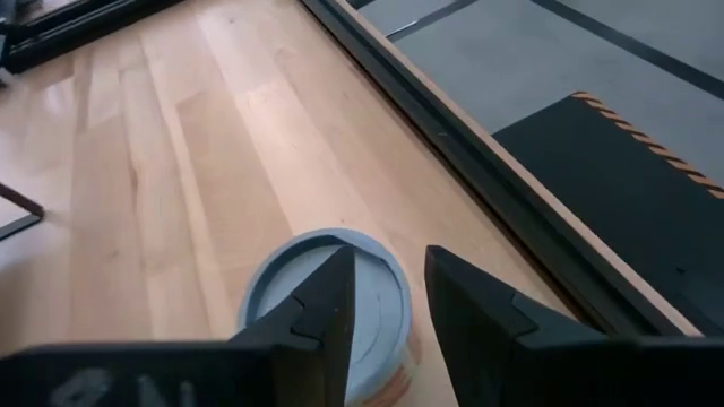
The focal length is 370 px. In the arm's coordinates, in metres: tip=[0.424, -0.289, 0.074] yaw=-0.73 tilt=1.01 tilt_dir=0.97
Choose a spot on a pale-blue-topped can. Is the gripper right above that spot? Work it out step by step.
Pale-blue-topped can: at (379, 308)
Spot straight below the gripper: (404, 299)
Offset right in the image ≈ -0.009 m
Offset up in the image ≈ -0.002 m
Image right, in the arm's axes = (cos(yaw), sin(yaw)) = (cos(-0.73), sin(-0.73)) = (0.745, -0.667)
Image up, in the arm's axes = (-sin(yaw), cos(yaw)) = (0.667, 0.745)
Move = offset right × image right + offset up × image up = -0.009 × (0.745, -0.667) + (-0.002) × (0.667, 0.745) = (-0.008, 0.005) m
Target = tip + move = (0.424, -0.289) + (-0.008, 0.005) = (0.416, -0.284) m
Length of the move = √((-0.008)² + 0.005²) = 0.009 m
Lined up (within 0.02 m)? 0.009 < 0.02, so yes
